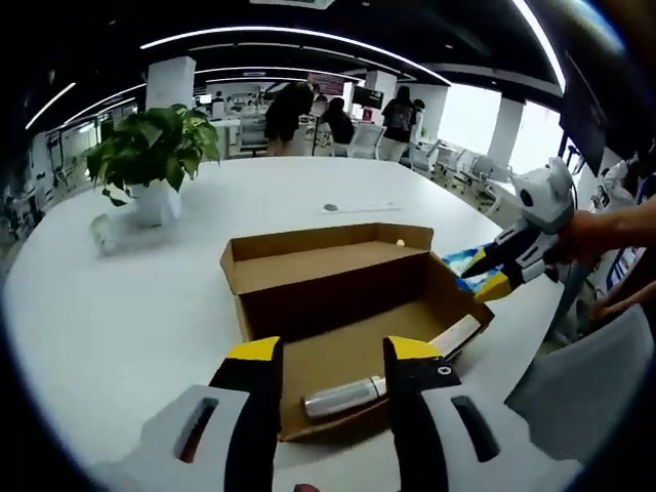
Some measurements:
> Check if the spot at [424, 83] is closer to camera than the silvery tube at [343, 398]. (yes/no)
no
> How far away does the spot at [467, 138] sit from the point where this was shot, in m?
4.188 m
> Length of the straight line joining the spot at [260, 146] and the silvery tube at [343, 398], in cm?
318.2 cm
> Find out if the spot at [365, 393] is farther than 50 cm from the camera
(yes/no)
no
